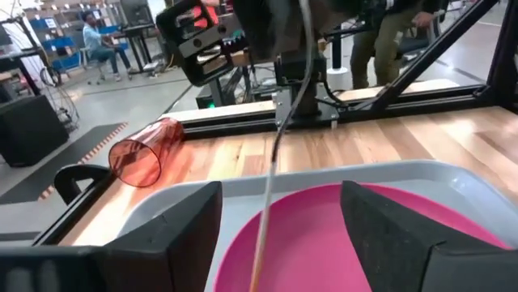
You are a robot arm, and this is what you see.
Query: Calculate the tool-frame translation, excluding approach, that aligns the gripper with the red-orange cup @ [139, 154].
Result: Shift 230mm left and 116mm down.
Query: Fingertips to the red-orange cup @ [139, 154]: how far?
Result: Distance is 428mm.
